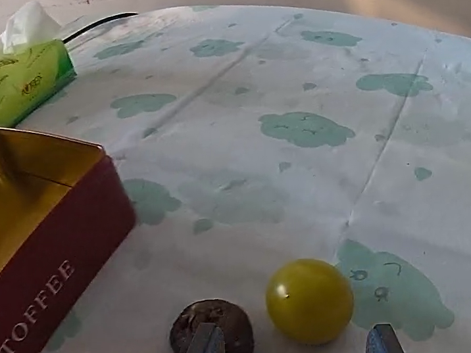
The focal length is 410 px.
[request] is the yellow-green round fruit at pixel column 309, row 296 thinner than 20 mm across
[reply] no
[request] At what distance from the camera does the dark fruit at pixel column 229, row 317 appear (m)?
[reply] 0.164
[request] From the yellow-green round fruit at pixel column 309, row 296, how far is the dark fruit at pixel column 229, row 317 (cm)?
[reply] 3.5
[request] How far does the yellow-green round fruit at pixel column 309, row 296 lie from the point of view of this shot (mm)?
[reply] 156
